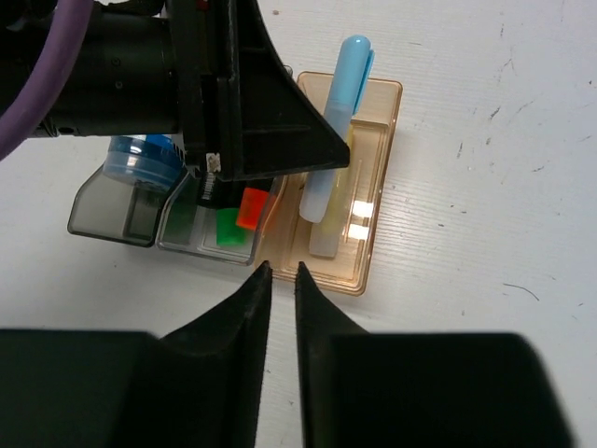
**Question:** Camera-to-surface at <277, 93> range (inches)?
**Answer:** ~8 inches

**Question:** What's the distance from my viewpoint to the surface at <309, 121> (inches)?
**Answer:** ~8 inches

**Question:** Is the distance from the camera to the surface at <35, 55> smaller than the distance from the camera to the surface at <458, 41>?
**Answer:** yes

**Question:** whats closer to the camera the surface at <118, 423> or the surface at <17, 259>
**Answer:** the surface at <118, 423>

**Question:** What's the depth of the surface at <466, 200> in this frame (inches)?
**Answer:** ~12 inches

